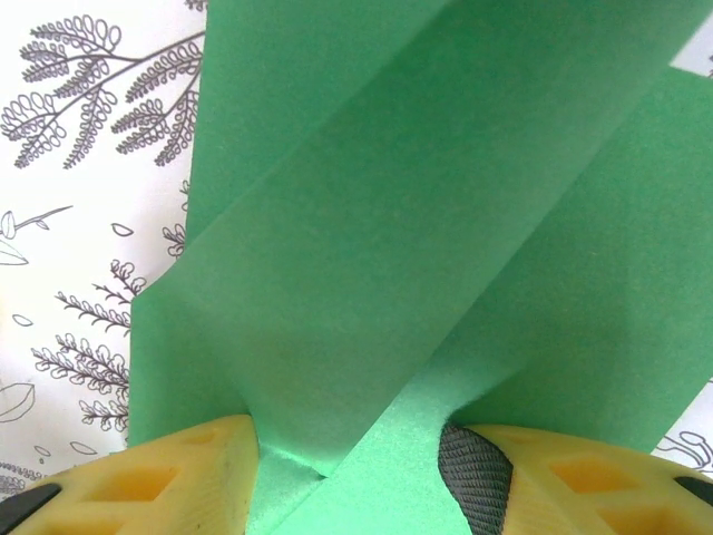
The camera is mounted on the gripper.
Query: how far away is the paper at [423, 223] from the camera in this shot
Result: approx. 7.0 centimetres
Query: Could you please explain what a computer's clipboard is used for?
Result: A clipboard temporarily holds copied or cut data so that it can be pasted elsewhere.
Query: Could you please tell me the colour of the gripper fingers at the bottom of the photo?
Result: The gripper fingers are mainly yellow.
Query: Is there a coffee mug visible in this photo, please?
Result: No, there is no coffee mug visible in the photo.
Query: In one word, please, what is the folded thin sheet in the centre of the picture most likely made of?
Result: Paper
